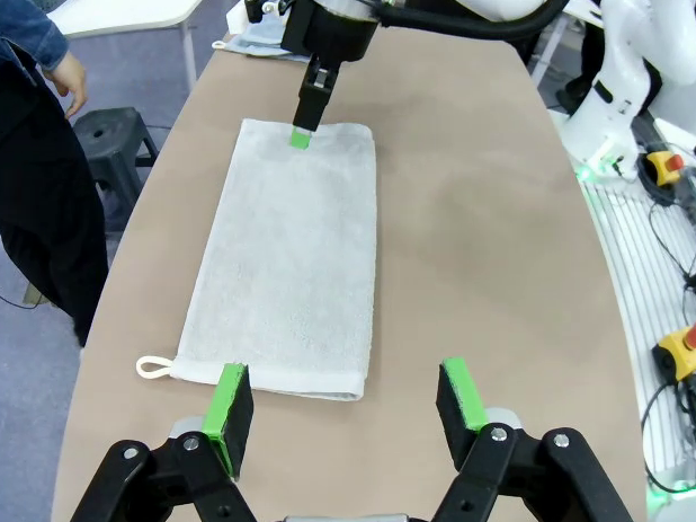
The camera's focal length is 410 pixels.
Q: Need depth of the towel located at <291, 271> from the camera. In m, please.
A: ~0.409 metres
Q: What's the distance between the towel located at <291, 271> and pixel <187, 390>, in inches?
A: ~6.1 inches
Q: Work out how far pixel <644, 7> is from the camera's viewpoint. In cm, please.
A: ~50.2 centimetres
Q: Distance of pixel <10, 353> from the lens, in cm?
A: ~109.9 centimetres
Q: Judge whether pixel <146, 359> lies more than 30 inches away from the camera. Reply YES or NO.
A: NO
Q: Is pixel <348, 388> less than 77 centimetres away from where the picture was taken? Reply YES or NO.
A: YES
